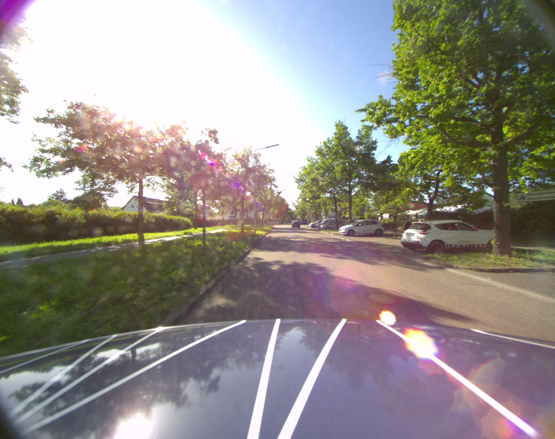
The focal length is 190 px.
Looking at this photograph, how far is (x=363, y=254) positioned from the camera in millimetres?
9785

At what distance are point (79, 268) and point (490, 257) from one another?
1367 cm

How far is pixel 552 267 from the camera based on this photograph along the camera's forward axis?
20.3 ft

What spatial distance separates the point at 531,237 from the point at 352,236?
10.8 meters

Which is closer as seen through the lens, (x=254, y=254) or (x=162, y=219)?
(x=254, y=254)

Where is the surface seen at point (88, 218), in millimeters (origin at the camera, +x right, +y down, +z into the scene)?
(-16090, -273, 16480)

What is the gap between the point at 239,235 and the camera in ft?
60.6

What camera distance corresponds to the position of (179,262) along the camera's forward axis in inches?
267

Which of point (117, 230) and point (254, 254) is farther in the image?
point (117, 230)

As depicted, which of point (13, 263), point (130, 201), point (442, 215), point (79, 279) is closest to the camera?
point (79, 279)

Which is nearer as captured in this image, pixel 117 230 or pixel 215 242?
pixel 215 242

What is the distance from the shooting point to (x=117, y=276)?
5141 millimetres

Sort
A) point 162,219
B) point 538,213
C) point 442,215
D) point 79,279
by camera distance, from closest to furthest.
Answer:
point 79,279, point 538,213, point 442,215, point 162,219

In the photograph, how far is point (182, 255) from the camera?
775 centimetres

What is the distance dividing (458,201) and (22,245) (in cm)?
3672

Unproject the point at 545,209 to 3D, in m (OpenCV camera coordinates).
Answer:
(15.26, -0.70, 11.16)

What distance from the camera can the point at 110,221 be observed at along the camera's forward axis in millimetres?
17811

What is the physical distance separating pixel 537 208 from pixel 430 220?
316 inches

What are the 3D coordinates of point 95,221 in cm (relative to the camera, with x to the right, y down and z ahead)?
(-1562, 0, 1660)

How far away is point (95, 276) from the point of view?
16.4ft

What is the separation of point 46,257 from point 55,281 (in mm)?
5506

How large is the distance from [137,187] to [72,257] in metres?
10.9

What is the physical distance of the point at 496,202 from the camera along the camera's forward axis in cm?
702
